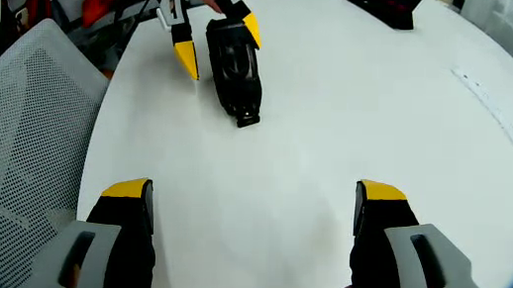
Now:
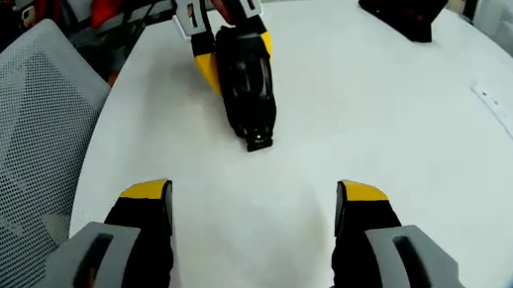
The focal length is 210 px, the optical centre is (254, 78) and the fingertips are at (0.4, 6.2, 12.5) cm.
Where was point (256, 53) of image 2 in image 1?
[243, 40]
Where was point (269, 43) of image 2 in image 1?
[256, 31]
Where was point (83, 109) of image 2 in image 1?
[84, 103]
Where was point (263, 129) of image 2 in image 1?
[251, 107]
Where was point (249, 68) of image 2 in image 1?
[236, 52]
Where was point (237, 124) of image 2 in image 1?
[227, 103]
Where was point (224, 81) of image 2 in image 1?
[216, 67]
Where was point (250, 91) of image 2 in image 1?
[237, 73]
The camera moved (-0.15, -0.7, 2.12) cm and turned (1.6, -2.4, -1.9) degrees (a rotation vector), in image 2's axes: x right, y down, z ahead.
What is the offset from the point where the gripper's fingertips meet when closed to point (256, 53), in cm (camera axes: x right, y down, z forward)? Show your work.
Same point in image 1: (243, 40)
Lens distortion: small
Without the rotation = (243, 40) rotated by (-1.6, 2.4, 1.9) degrees = (253, 46)
Parallax in y = 46 - 53 = -7 px, too small to triangulate
Depth ≈ 17.6 cm
Right of the camera = (x - centre x) · depth / focal length = (256 - 254) · 17.6 / 210 = 0.2 cm
Down from the camera = (y - centre y) · depth / focal length = (53 - 78) · 17.6 / 210 = -2.1 cm
Offset = (right, down, depth) - fingertips = (0.2, -2.1, 17.6) - (0.4, 6.2, 12.5) = (-0.2, -8.3, 5.1) cm
Would closing now pinch that exact spot? no
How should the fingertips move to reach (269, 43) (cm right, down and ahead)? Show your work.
Same point in image 1: (256, 31)
Lens distortion: small
Without the rotation = (256, 31) rotated by (-1.6, 2.4, 1.9) degrees = (266, 37)
Parallax in y = 37 - 43 = -6 px, too small to triangulate
Depth ≈ 24.0 cm
Right of the camera = (x - centre x) · depth / focal length = (269 - 254) · 24.0 / 210 = 1.7 cm
Down from the camera = (y - centre y) · depth / focal length = (43 - 78) · 24.0 / 210 = -4.0 cm
Offset = (right, down, depth) - fingertips = (1.7, -4.0, 24.0) - (0.4, 6.2, 12.5) = (1.3, -10.2, 11.5) cm
Would closing now pinch that exact spot? no
